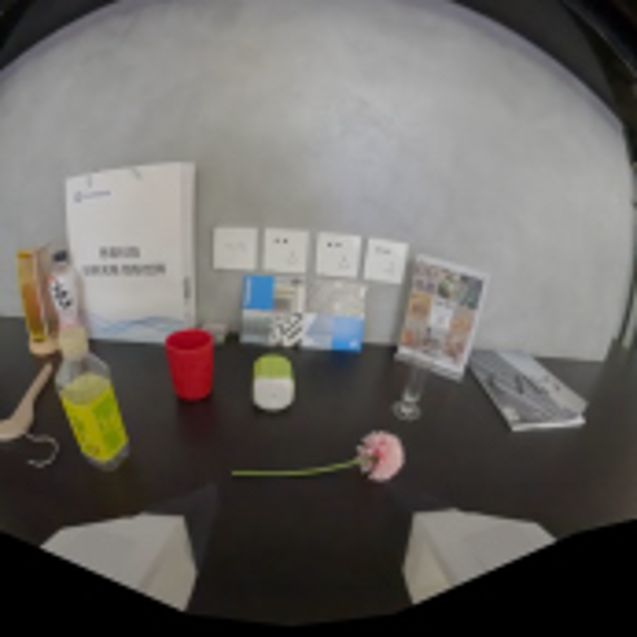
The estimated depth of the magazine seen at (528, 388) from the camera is 557 millimetres.
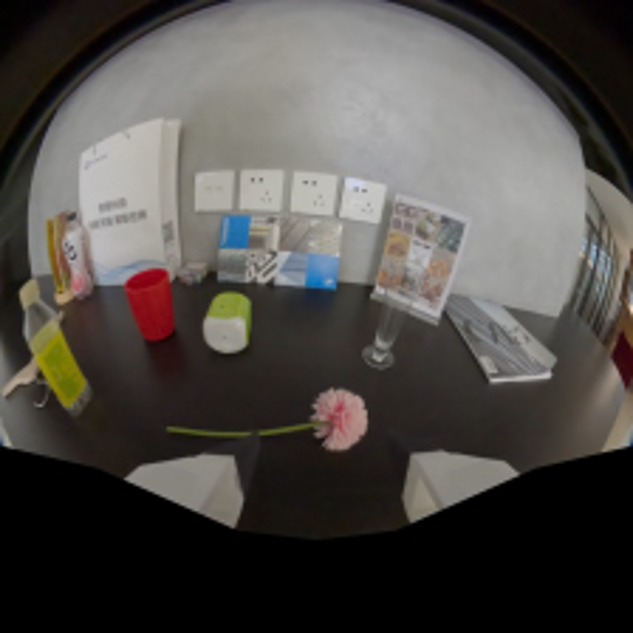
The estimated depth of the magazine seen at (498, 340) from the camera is 402 millimetres.
